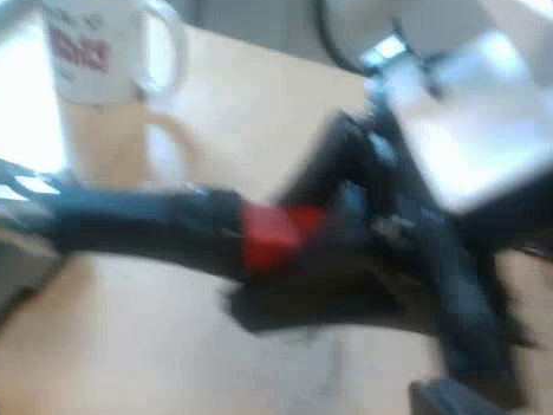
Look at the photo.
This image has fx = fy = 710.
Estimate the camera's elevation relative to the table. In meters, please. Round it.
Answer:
It's 0.33 m up.
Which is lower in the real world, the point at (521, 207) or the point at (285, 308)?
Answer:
It's the point at (285, 308).
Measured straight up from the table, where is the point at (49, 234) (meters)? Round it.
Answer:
It's 0.15 m up.
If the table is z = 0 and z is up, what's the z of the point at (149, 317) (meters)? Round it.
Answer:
Its height is 0.00 m.
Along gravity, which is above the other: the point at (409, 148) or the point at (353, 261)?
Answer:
It's the point at (409, 148).
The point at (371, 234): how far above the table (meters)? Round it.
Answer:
Its height is 0.19 m.
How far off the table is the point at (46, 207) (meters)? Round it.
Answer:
Its height is 0.16 m.
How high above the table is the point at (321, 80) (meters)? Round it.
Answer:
Its height is 0.00 m.
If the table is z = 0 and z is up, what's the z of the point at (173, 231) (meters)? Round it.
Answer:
Its height is 0.16 m.
